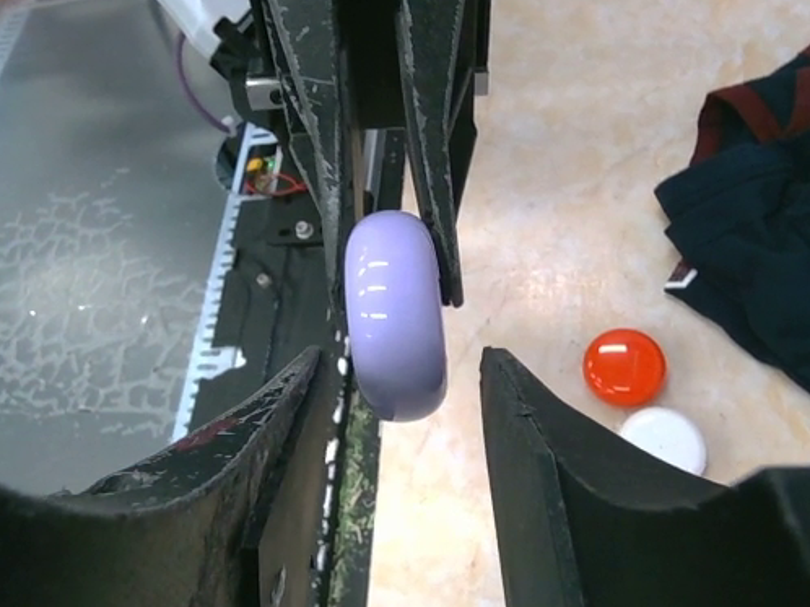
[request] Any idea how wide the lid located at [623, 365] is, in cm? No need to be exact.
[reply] 5 cm
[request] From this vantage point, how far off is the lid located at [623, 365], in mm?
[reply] 383 mm
